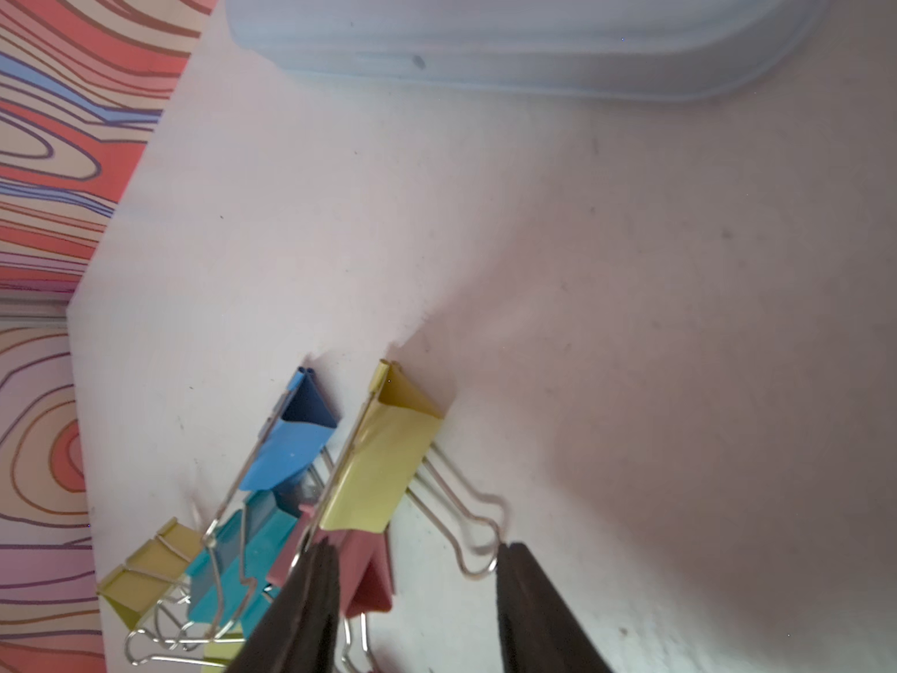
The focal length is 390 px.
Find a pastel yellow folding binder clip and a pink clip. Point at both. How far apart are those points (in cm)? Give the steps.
Pastel yellow folding binder clip: pixel (133, 587), depth ≈ 21.9 cm
Pink clip: pixel (364, 552), depth ≈ 14.7 cm
Difference across the image ≈ 15.3 cm
Depth difference = 21.9 - 14.7 = 7.2 cm
Distance = √(difference across the image² + depth difference²) = √(15.3² + 7.2²) = 16.9 cm
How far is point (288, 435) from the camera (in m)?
0.162
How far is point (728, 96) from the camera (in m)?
0.088
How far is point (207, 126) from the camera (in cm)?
25.0
